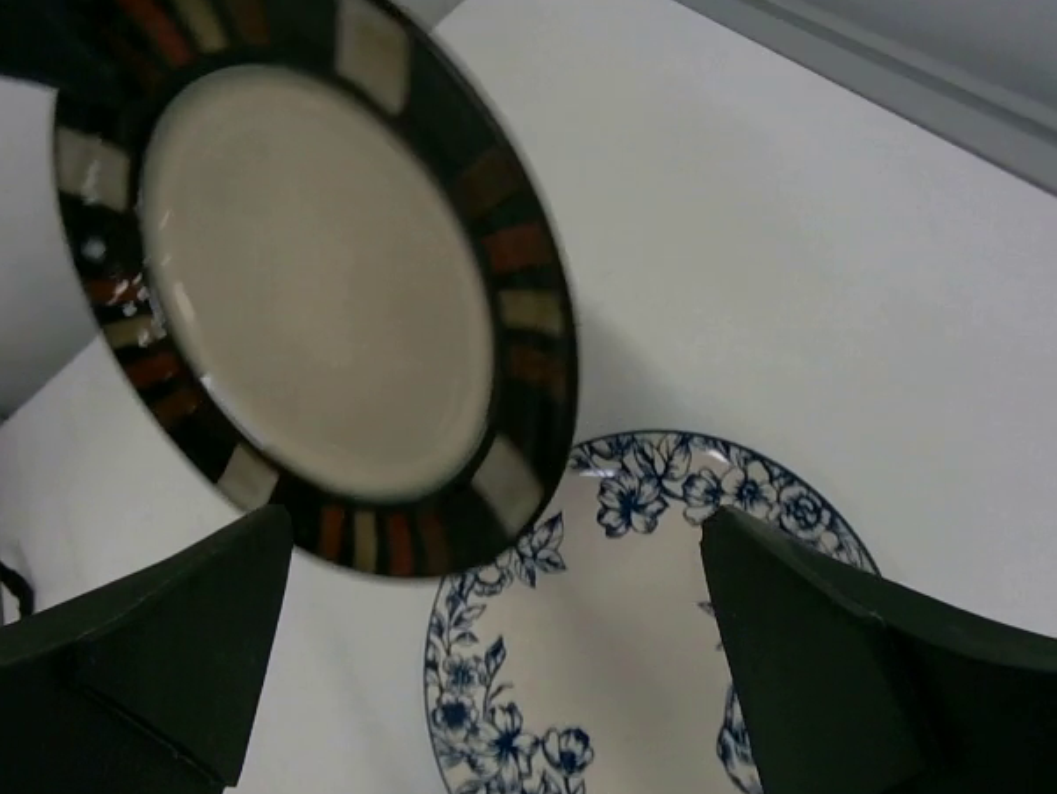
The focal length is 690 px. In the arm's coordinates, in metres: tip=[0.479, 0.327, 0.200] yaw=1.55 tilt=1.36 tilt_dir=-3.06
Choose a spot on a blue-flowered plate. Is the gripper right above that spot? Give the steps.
Blue-flowered plate: at (583, 710)
Where the gripper would land: (688, 653)
Gap right in the image ~ -0.052 m
Gap up in the image ~ -0.021 m
Image right, in the arm's axes = (cos(yaw), sin(yaw)) = (cos(1.55), sin(1.55)) = (0.021, 1.000)
Image up, in the arm's axes = (-sin(yaw), cos(yaw)) = (-1.000, 0.021)
Move = gap right * image right + gap up * image up = -0.052 * (0.021, 1.000) + (-0.021) * (-1.000, 0.021) = (0.020, -0.052) m
New position = tip + move = (0.479, 0.327) + (0.020, -0.052) = (0.499, 0.275) m
Distance to move = sqrt(0.020**2 + (-0.052)**2) = 0.056 m
Lined up (within 0.02 m)? 0.056 >= 0.02, so no
